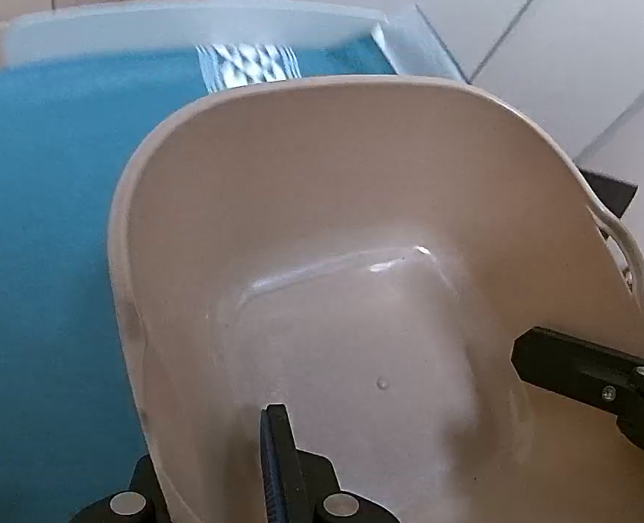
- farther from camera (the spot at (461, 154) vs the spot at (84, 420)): the spot at (461, 154)
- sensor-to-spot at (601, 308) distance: 137 millimeters
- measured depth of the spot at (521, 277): 161 millimeters
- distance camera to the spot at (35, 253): 150 millimeters
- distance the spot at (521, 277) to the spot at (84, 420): 167 millimeters
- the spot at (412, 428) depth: 144 millimeters
